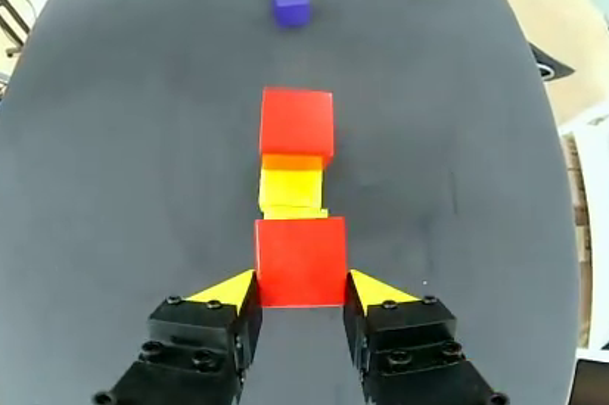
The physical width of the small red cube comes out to 32 mm.
